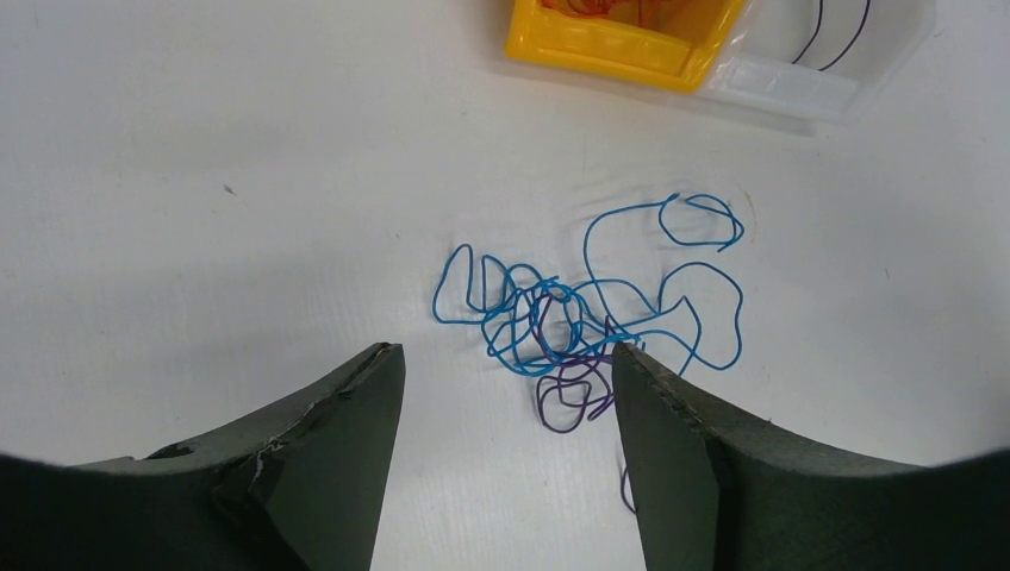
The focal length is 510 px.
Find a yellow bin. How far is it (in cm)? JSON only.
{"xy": [658, 48], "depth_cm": 28.8}
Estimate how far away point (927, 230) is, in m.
0.384
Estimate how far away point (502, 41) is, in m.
0.315
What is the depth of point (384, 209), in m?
0.292
